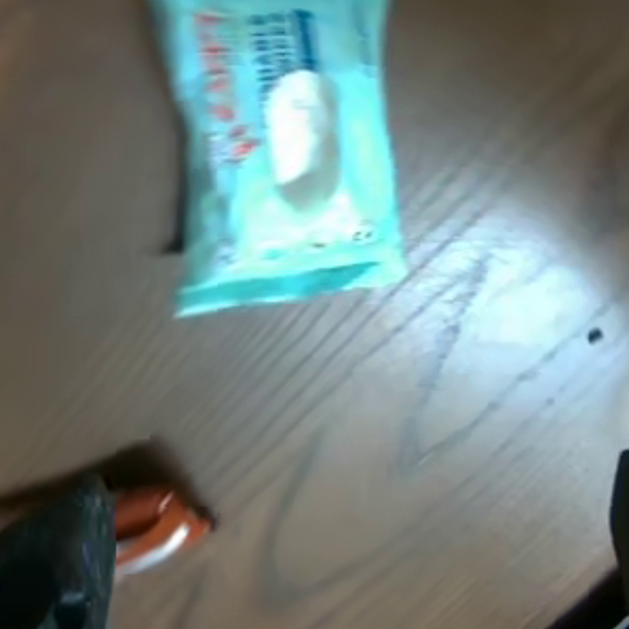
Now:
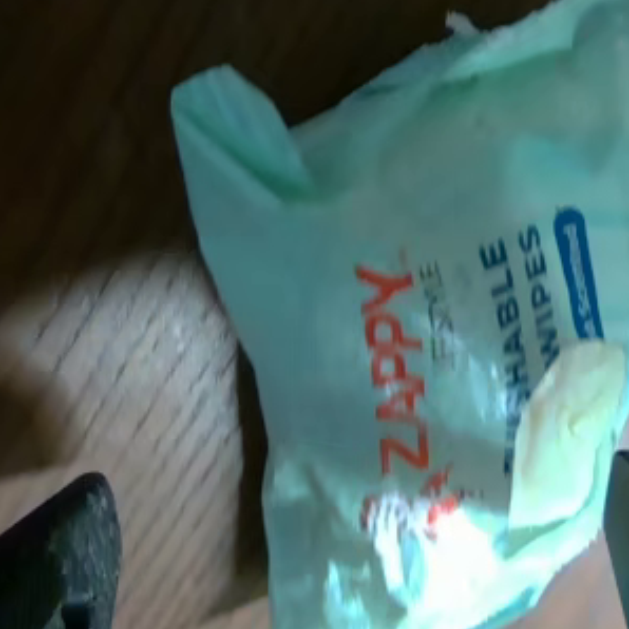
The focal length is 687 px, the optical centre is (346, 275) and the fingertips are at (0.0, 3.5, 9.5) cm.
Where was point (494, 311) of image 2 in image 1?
[252, 42]
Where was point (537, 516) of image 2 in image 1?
[292, 171]
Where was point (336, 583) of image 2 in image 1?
[205, 203]
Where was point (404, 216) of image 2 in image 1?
out of view
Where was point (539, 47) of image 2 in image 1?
out of view
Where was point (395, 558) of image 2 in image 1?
[222, 174]
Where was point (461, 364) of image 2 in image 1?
[241, 64]
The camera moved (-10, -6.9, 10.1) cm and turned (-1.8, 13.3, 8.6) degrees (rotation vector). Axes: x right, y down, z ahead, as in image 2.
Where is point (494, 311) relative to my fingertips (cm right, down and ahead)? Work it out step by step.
Same point in image 1: (252, 42)
Lens distortion: small
With the camera's turn undone = (252, 42) rotated by (1.8, -13.3, -8.6) degrees = (40, 31)
Disparity in x = 40 - 494 = -454 px
Pixels from centre = 40 - 346 = -306 px
Depth = (focal length × move right - pixels from centre × move ahead) / disparity = (687 × (-10) - (-306) × 10.1) / (-454) = (-6870 - (-3090.6)) / (-454) = -3779.4 / (-454) = 8.3 cm
Right of the camera = (x - centre x) × depth / focal length = (494 - 346) × 8.3 / 687 = 1.8 cm
Down from the camera = (y - centre y) × depth / focal length = (311 - 275) × 8.3 / 687 = 0.4 cm
Offset = (right, down, depth) - fingertips = (1.8, 0.4, 8.3) - (0.0, 3.5, 9.5) = (1.8, -3.1, -1.2) cm
Between the fingers? no
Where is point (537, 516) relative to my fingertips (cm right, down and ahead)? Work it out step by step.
Same point in image 1: (292, 171)
Lens distortion: small
With the camera's turn undone = (292, 171) rotated by (1.8, -13.3, -8.6) degrees = (107, 165)
Disparity in x = 107 - 537 = -430 px
Pixels from centre = 107 - 346 = -239 px
Depth = (focal length × move right - pixels from centre × move ahead) / disparity = (687 × (-10) - (-239) × 10.1) / (-430) = (-6870 - (-2413.9)) / (-430) = -4456.1 / (-430) = 10.4 cm
Right of the camera = (x - centre x) × depth / focal length = (537 - 346) × 10.4 / 687 = 2.9 cm
Down from the camera = (y - centre y) × depth / focal length = (516 - 275) × 10.4 / 687 = 3.6 cm
Offset = (right, down, depth) - fingertips = (2.9, 3.6, 10.4) - (0.0, 3.5, 9.5) = (2.9, 0.1, 0.9) cm
Between the fingers? maybe
